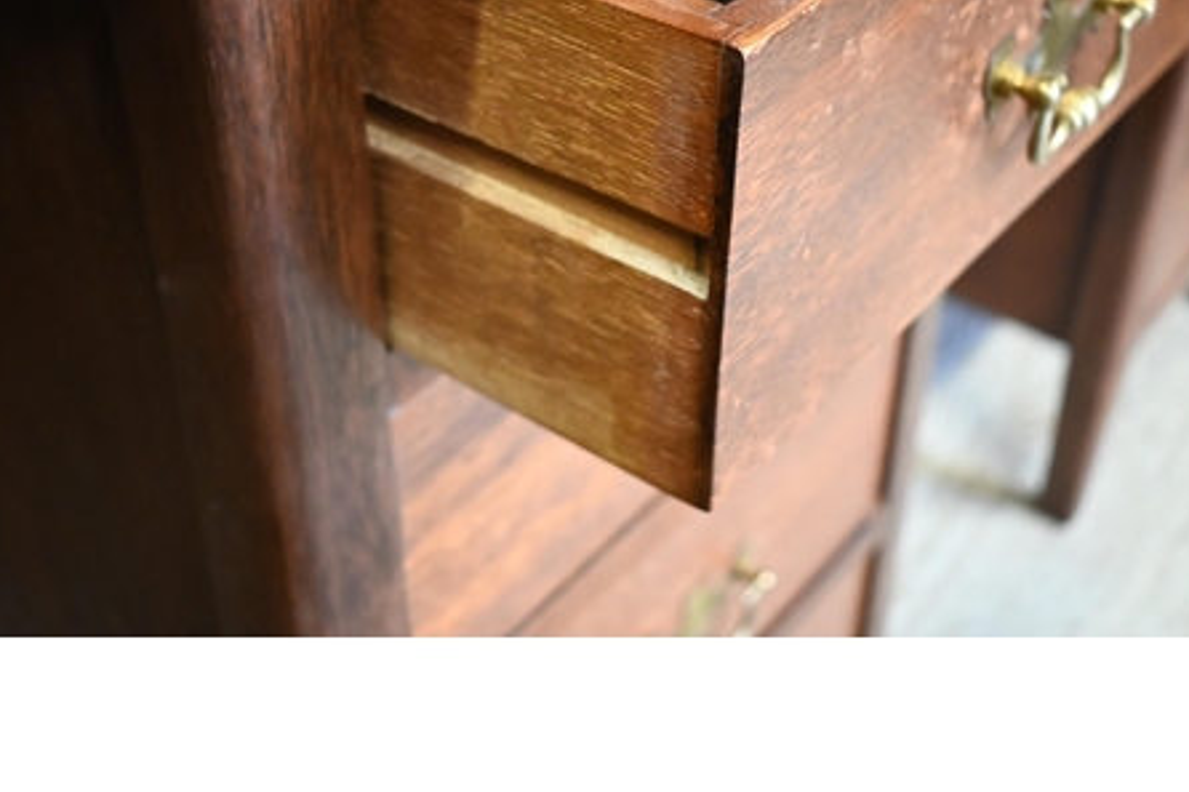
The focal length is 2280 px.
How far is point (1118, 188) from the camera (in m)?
1.090
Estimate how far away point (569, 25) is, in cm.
57.6
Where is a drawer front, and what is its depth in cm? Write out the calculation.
Pixel: (742, 532)
Opposite edges: (526, 633), (894, 404)
Size in pixels = √((894 − 526)² + (633 − 404)²) = 433 px
Physical size ≈ 16.9 cm
Distance = focal length × physical size ÷ size in pixels = 2280 × 16.9 ÷ 433 = 89.0 cm
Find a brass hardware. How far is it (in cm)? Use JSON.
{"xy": [1054, 62], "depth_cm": 69.6}
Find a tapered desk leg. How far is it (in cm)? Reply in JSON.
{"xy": [1113, 284], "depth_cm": 113.9}
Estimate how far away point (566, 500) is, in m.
0.776
